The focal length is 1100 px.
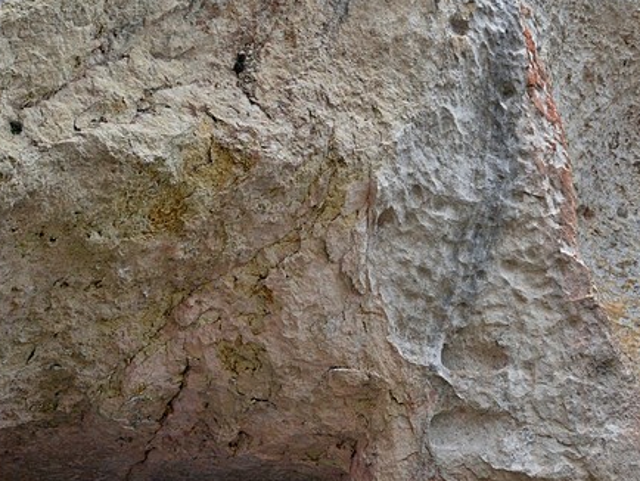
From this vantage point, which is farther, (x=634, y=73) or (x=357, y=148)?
(x=634, y=73)

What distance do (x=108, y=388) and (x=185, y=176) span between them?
4.40 feet

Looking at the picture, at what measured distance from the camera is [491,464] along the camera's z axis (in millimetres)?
5932

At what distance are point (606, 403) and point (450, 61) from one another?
2036 millimetres

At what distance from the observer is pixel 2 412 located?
19.2ft

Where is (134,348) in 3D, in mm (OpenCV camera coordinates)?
(-974, 569, 5852)

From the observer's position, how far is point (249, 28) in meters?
5.64

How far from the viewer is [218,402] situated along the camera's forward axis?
6127 millimetres

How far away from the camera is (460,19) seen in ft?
20.1

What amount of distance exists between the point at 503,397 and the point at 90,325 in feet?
7.26

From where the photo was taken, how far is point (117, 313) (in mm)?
5696

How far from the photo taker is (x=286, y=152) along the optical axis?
551 cm

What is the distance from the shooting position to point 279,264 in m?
5.75

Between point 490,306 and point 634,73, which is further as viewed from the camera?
point 634,73

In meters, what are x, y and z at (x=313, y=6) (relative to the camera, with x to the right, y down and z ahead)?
(-0.04, -1.23, 5.77)

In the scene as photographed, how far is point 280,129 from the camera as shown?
18.1ft

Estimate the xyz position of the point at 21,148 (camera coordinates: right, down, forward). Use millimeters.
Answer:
(-1351, -418, 4998)

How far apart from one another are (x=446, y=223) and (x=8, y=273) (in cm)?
226

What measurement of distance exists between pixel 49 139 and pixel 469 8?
2.50 meters

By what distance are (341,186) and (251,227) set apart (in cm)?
51
